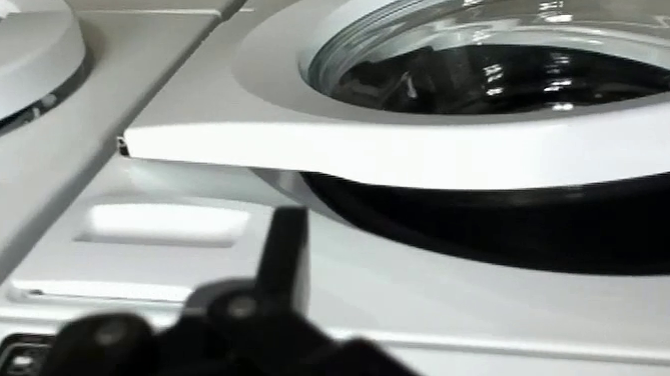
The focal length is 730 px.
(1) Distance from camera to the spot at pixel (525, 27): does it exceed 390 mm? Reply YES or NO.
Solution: YES
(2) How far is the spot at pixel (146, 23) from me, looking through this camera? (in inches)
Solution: About 32.8 in.
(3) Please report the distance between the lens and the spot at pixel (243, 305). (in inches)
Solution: Roughly 4.6 in from the viewpoint.
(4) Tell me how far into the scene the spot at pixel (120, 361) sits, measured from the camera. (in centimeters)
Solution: The camera is 10.4 cm from the spot at pixel (120, 361).
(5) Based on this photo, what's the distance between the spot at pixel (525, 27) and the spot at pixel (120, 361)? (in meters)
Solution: Looks like 0.687 m.
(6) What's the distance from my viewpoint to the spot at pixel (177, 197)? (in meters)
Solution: Its depth is about 0.482 m.
